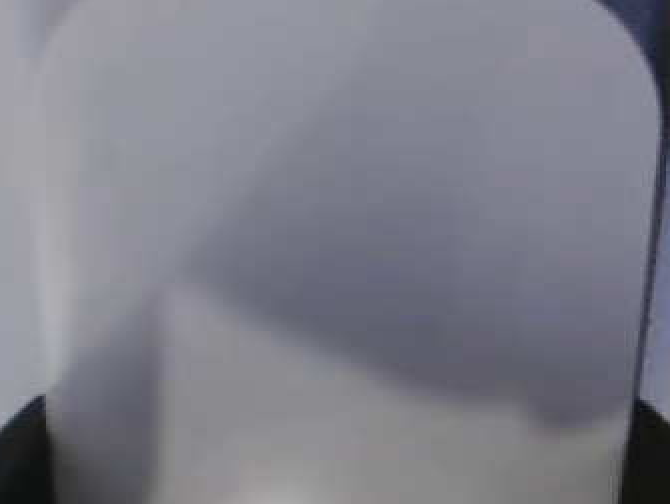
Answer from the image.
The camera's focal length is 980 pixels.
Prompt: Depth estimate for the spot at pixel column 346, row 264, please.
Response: Roughly 9.9 centimetres

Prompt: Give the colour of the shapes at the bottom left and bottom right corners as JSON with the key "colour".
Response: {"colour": "black"}

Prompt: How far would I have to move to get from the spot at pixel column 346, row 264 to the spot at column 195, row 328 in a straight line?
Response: Roughly 1.7 centimetres

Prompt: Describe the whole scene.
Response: A blurry, pale grey-white object with rounded top corners fills most of the view. Darker grey shadows fall across its smooth surface, and dark shapes show at the bottom corners.

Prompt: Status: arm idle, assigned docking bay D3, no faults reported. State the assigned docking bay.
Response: The assigned docking bay is D3.

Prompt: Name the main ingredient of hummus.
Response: Chickpeas

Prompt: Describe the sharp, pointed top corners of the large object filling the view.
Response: Its top corners are rounded, not pointed.

